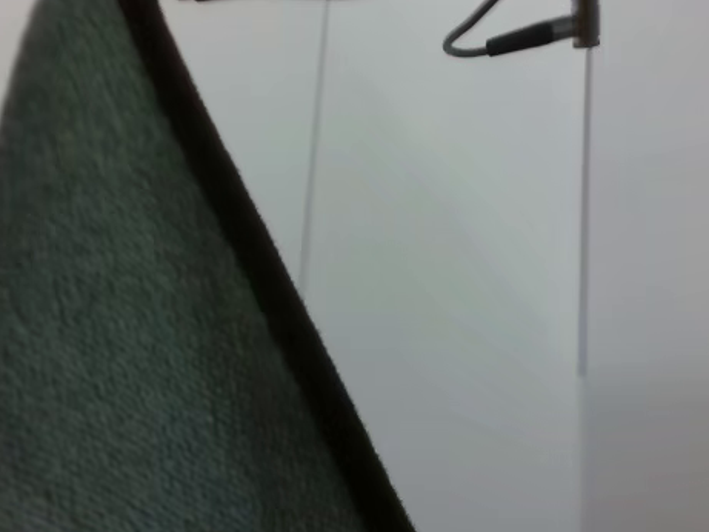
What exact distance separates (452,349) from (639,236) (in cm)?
27.7

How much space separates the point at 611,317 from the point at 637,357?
0.157 feet

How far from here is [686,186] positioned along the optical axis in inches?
36.50

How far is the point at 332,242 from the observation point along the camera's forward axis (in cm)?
68.3

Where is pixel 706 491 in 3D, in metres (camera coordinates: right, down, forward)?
(0.315, 0.202, 0.845)

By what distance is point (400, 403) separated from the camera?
0.722 m

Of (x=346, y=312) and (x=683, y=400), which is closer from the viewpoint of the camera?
(x=346, y=312)

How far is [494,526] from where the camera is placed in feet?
2.610

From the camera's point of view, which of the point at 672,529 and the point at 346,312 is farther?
the point at 672,529

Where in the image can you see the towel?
[119, 426]

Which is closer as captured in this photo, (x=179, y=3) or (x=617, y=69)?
(x=179, y=3)

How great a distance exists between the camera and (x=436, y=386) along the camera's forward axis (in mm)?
755

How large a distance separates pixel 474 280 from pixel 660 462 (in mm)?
255

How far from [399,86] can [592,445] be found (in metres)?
0.404

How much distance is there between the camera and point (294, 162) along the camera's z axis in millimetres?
663

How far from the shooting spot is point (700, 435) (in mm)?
860

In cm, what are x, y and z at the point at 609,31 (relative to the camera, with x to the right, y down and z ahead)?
(27.1, -25.0, 101.6)

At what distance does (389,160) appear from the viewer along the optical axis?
2.427 feet
